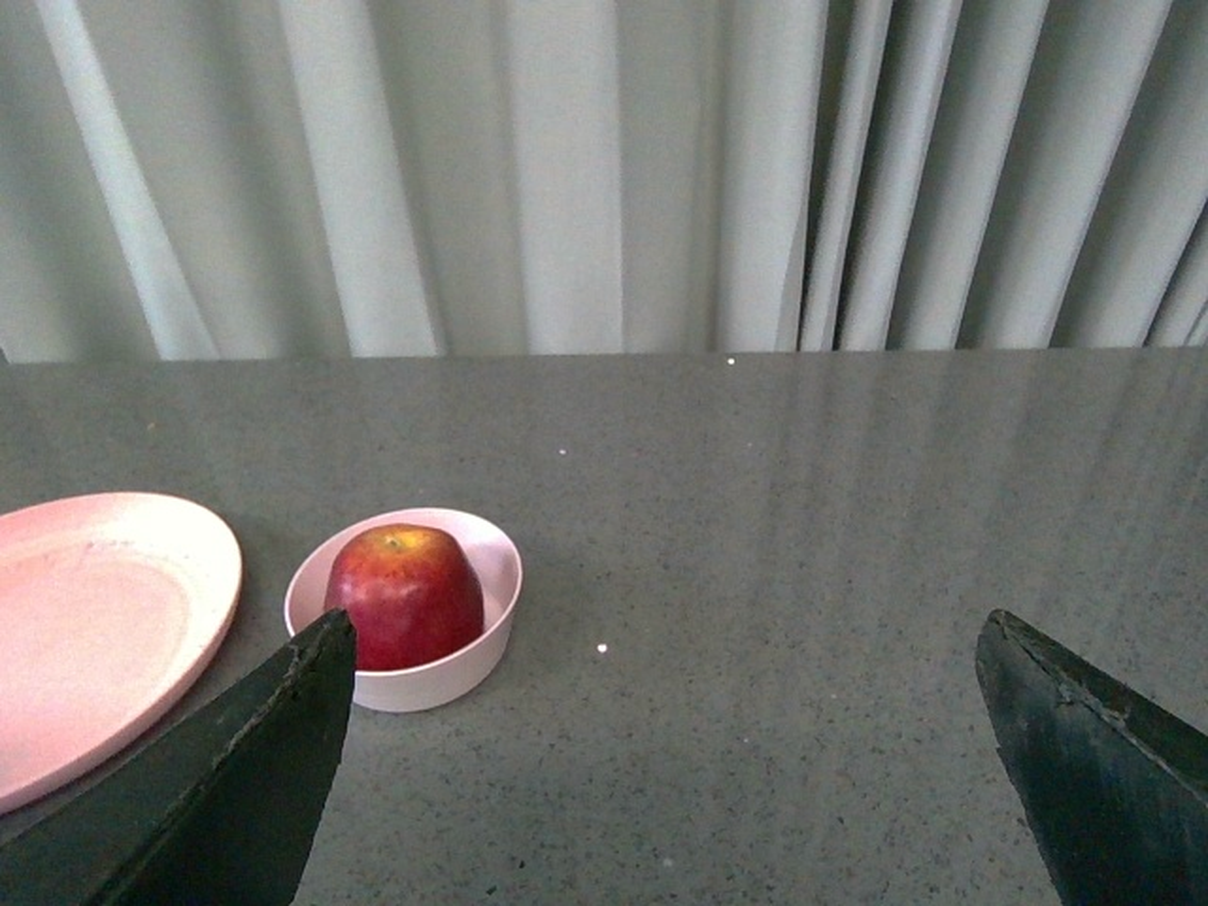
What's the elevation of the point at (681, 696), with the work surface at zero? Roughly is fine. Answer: 0 inches.
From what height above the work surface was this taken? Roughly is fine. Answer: 12 inches.
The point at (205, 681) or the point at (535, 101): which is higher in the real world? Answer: The point at (535, 101).
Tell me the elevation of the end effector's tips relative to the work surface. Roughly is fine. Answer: 9 inches.
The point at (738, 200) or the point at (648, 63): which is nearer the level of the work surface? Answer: The point at (738, 200).
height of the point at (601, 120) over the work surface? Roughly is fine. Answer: 9 inches.
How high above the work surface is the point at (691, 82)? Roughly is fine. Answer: 10 inches.
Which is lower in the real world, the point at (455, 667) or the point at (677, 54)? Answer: The point at (455, 667).
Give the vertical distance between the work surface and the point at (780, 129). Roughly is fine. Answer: 8 inches.
